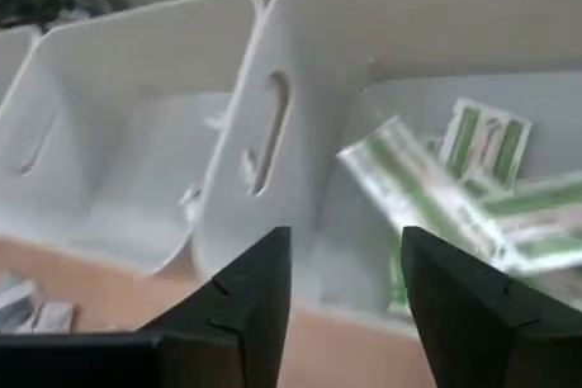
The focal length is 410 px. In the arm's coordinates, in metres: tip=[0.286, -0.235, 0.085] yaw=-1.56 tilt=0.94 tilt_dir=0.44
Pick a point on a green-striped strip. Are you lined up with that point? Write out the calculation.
Green-striped strip: at (575, 194)
Where the gripper would land if lowered straight down: (438, 293)
Error right in the image ≈ 0.060 m
Error up in the image ≈ 0.034 m
Image right, in the arm's axes = (cos(yaw), sin(yaw)) = (cos(-1.56), sin(-1.56)) = (0.011, -1.000)
Image up, in the arm's axes = (-sin(yaw), cos(yaw)) = (1.000, 0.011)
Move = error right × image right + error up × image up = 0.060 × (0.011, -1.000) + 0.034 × (1.000, 0.011) = (0.035, -0.060) m
Target = tip + move = (0.286, -0.235) + (0.035, -0.060) = (0.321, -0.295) m
Distance to move = √(0.035² + (-0.060)²) = 0.069 m
Lined up (within 0.02 m)? 0.069 ≥ 0.02, so no
